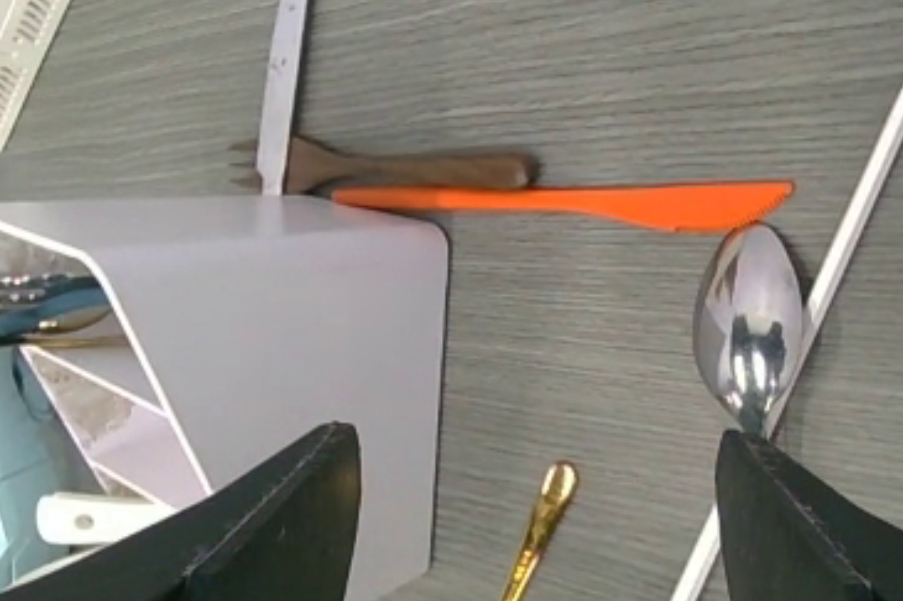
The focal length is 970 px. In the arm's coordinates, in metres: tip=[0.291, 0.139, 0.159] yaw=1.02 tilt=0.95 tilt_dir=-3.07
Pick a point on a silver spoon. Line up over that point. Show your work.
Silver spoon: pixel (748, 307)
Going straight down, the gripper lands at: (877, 331)
Gap right in the picture ≈ -0.034 m
Gap up in the picture ≈ 0.005 m
Picture right, in the arm's axes = (cos(yaw), sin(yaw)) = (cos(1.02), sin(1.02)) = (0.523, 0.852)
Picture up, in the arm's axes = (-sin(yaw), cos(yaw)) = (-0.852, 0.523)
Move = gap right * picture right + gap up * picture up = -0.034 * (0.523, 0.852) + 0.005 * (-0.852, 0.523) = (-0.022, -0.026) m
Goal = tip + move = (0.291, 0.139) + (-0.022, -0.026) = (0.269, 0.113) m
Length of the move = sqrt((-0.022)^2 + (-0.026)^2) = 0.034 m
Lined up to begin with (within 0.02 m)? 0.034 >= 0.02, so no
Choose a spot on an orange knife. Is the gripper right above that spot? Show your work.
Orange knife: pixel (708, 204)
Going straight down, the gripper lands at: (877, 331)
Gap right in the picture ≈ -0.051 m
Gap up in the picture ≈ 0.033 m
Picture right, in the arm's axes = (cos(yaw), sin(yaw)) = (cos(1.02), sin(1.02)) = (0.523, 0.852)
Picture up, in the arm's axes = (-sin(yaw), cos(yaw)) = (-0.852, 0.523)
Move = gap right * picture right + gap up * picture up = -0.051 * (0.523, 0.852) + 0.033 * (-0.852, 0.523) = (-0.055, -0.026) m
Goal = tip + move = (0.291, 0.139) + (-0.055, -0.026) = (0.236, 0.113) m
Length of the move = sqrt((-0.055)^2 + (-0.026)^2) = 0.061 m
Lined up (within 0.02 m)? 0.061 >= 0.02, so no
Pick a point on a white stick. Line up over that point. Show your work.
White stick: pixel (884, 154)
Going straight down, the gripper lands at: (877, 331)
Gap right in the picture ≈ 0.001 m
Gap up in the picture ≈ 0.048 m
Picture right, in the arm's axes = (cos(yaw), sin(yaw)) = (cos(1.02), sin(1.02)) = (0.523, 0.852)
Picture up, in the arm's axes = (-sin(yaw), cos(yaw)) = (-0.852, 0.523)
Move = gap right * picture right + gap up * picture up = 0.001 * (0.523, 0.852) + 0.048 * (-0.852, 0.523) = (-0.040, 0.026) m
Goal = tip + move = (0.291, 0.139) + (-0.040, 0.026) = (0.251, 0.165) m
Length of the move = sqrt((-0.040)^2 + 0.026^2) = 0.048 m
Lined up to begin with (within 0.02 m)? 0.048 >= 0.02, so no
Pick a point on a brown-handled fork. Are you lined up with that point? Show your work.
Brown-handled fork: pixel (312, 164)
Going straight down, the gripper lands at: (877, 331)
Gap right in the picture ≈ -0.225 m
Gap up in the picture ≈ 0.046 m
Picture right, in the arm's axes = (cos(yaw), sin(yaw)) = (cos(1.02), sin(1.02)) = (0.523, 0.852)
Picture up, in the arm's axes = (-sin(yaw), cos(yaw)) = (-0.852, 0.523)
Move = gap right * picture right + gap up * picture up = -0.225 * (0.523, 0.852) + 0.046 * (-0.852, 0.523) = (-0.157, -0.168) m
Goal = tip + move = (0.291, 0.139) + (-0.157, -0.168) = (0.134, -0.029) m
Length of the move = sqrt((-0.157)^2 + (-0.168)^2) = 0.230 m
Lined up (within 0.02 m)? 0.230 >= 0.02, so no
